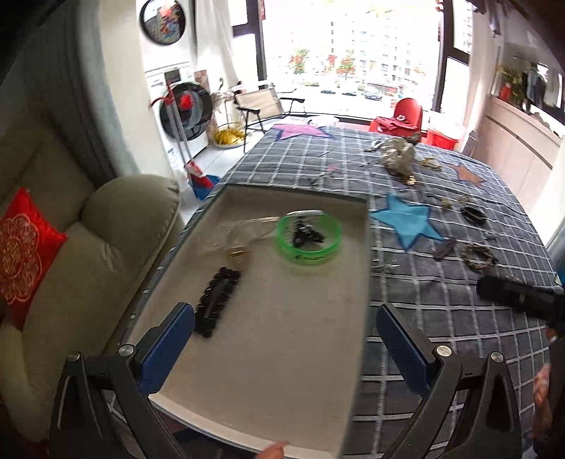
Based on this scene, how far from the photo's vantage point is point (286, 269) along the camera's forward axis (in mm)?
239

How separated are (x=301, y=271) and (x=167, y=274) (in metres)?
0.15

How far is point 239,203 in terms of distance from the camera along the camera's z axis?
1.024 ft

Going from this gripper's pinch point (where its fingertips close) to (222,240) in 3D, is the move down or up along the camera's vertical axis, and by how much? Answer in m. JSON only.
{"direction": "up", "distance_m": 0.036}

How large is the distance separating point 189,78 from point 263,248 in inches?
72.98

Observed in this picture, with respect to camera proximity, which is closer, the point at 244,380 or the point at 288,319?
the point at 244,380

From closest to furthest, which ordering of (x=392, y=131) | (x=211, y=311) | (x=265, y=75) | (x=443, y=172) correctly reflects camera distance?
(x=211, y=311)
(x=443, y=172)
(x=392, y=131)
(x=265, y=75)

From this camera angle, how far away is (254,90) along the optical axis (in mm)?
1416

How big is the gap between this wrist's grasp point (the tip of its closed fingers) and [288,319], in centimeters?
8.0

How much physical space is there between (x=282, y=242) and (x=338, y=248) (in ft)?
0.22

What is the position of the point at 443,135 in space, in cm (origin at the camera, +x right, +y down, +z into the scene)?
(135.5, -91.1, 133.1)

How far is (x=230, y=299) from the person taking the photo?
0.22 metres

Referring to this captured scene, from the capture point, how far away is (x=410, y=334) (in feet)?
0.24

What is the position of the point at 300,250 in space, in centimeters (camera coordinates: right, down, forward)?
(1.7, 1.0, 23.7)

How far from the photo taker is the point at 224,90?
151.0 cm

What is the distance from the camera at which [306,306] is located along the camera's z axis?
0.21 metres

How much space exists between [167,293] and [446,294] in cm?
32.3

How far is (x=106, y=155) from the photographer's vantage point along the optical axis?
587mm

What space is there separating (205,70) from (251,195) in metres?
1.99

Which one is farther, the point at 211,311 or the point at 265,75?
the point at 265,75

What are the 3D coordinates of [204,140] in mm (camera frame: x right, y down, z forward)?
(-757, -958, 1805)

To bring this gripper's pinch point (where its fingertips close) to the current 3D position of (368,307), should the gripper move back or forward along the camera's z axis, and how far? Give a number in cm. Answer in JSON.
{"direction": "forward", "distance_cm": 4.0}

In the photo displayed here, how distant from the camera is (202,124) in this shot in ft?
5.22

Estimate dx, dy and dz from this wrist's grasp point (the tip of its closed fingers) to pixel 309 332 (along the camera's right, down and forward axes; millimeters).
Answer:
(23, 50, 60)

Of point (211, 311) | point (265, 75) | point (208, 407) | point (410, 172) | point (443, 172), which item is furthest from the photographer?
point (265, 75)

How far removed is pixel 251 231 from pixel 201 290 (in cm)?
9.1

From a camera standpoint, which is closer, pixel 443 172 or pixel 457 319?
pixel 457 319
